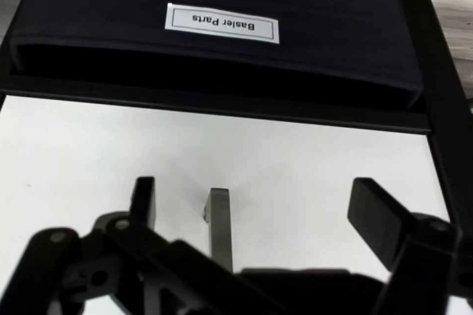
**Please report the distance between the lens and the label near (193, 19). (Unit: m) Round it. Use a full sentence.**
In camera coordinates, the label near (193, 19) has a depth of 0.28 meters.

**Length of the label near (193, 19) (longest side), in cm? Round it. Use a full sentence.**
The span of the label near (193, 19) along its longest direction is 9 centimeters.

